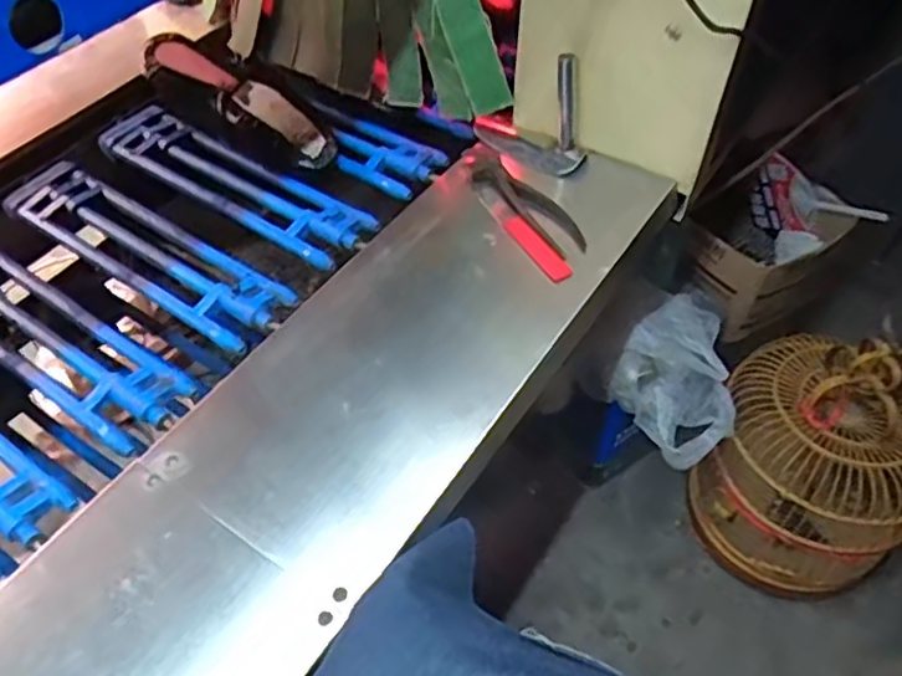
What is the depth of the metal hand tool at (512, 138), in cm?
83.4
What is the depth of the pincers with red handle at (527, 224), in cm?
79.6
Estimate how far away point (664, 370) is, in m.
0.971
